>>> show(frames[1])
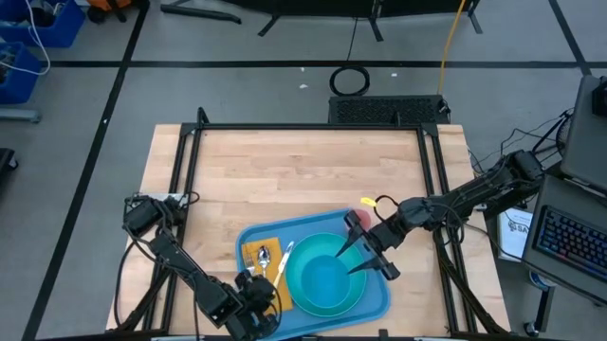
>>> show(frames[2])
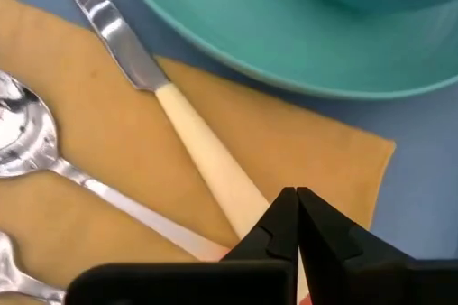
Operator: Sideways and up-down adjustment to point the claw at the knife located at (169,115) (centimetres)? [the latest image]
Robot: left 5.2 cm and up 2.4 cm
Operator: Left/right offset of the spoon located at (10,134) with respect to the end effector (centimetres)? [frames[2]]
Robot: left 11.2 cm
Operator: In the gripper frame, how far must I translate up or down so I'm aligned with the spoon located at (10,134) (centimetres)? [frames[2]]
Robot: up 2.0 cm
